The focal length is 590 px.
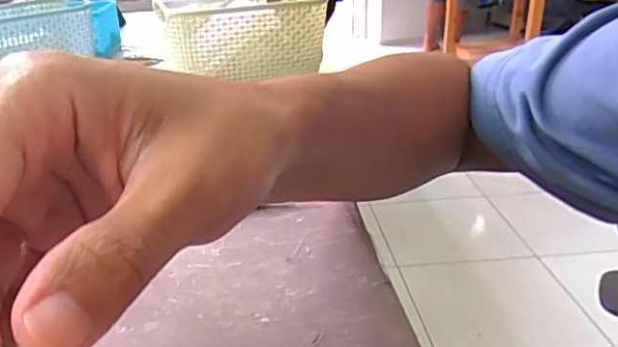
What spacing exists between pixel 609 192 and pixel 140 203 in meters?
0.283

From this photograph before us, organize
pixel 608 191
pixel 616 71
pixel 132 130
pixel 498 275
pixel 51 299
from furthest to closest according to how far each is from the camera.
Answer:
pixel 498 275, pixel 608 191, pixel 616 71, pixel 132 130, pixel 51 299

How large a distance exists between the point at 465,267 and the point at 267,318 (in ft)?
5.025

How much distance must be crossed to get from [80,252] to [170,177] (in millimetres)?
32

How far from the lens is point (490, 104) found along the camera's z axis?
0.354 metres

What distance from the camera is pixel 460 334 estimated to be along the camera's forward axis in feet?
4.730

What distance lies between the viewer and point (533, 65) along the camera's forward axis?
0.331 metres

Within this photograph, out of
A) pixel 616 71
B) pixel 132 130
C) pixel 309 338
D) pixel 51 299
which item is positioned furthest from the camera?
pixel 616 71

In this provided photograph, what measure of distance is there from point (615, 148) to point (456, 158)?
0.103 meters

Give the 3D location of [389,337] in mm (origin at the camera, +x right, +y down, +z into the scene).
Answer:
(32, 68, 243)

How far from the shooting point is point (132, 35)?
1189mm

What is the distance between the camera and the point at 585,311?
4.933ft

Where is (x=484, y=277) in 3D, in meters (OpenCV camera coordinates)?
(0.472, 0.288, 1.660)

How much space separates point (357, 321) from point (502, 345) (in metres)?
1.279

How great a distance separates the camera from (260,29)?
0.563 meters

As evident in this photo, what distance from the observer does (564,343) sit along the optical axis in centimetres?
140.5

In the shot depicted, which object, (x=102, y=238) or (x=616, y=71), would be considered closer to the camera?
(x=102, y=238)

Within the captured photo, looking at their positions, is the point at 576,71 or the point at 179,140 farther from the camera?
the point at 576,71

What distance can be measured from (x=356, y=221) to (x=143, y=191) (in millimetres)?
211

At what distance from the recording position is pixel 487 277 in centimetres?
166.3

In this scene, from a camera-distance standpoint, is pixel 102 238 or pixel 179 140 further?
pixel 179 140

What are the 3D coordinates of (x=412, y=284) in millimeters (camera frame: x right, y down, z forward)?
(271, 299, 1600)

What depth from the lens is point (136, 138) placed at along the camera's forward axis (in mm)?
151
